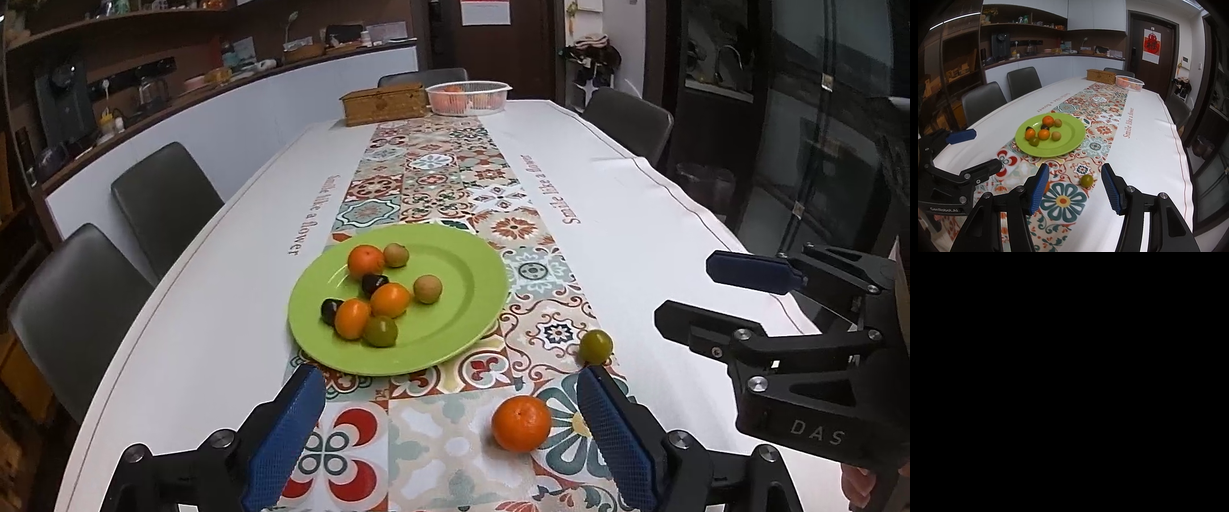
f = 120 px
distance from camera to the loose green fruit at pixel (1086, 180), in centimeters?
23.0
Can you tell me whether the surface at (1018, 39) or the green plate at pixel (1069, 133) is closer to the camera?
green plate at pixel (1069, 133)
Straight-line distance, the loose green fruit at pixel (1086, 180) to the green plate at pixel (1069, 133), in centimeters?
17.7
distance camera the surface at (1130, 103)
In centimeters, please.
61.5
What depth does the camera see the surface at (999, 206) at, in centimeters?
5.9
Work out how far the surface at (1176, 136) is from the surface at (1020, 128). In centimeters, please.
61.6
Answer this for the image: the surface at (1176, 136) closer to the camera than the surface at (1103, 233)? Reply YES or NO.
NO
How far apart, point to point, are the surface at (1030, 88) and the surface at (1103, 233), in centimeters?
128.5
